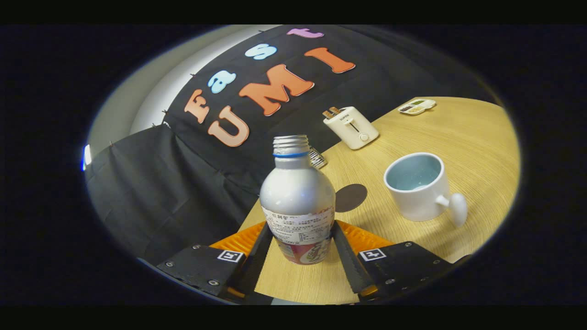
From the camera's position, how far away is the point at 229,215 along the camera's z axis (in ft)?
3.714

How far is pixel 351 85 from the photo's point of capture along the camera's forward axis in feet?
2.094

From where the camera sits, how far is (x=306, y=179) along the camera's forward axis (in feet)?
0.337

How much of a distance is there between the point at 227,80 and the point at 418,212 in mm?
1161

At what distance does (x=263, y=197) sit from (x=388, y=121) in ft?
1.846

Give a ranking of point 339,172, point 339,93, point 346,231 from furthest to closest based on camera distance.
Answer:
point 339,93 > point 339,172 > point 346,231

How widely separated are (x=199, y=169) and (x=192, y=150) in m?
0.230

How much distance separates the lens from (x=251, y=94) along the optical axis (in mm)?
795

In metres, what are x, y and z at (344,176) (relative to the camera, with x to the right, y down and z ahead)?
(0.144, 0.019, 0.438)

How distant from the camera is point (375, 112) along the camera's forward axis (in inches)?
27.30

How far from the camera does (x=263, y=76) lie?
2.319 feet

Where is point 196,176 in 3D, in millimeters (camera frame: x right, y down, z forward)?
(-869, 50, 1101)

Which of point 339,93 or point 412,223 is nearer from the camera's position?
point 412,223

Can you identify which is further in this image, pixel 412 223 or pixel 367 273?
pixel 412 223

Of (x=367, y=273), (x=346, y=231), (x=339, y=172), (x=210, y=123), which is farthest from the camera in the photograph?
(x=210, y=123)

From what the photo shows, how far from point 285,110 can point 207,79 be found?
2.319ft

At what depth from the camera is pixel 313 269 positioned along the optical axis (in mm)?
222

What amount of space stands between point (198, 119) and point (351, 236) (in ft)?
4.435

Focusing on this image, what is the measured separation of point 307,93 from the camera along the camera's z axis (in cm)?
72.7

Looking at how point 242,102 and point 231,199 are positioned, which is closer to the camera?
point 242,102

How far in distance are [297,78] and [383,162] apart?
2.272 ft

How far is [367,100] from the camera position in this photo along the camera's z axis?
26.20 inches

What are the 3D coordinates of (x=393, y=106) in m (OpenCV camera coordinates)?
(0.539, -0.415, 0.640)
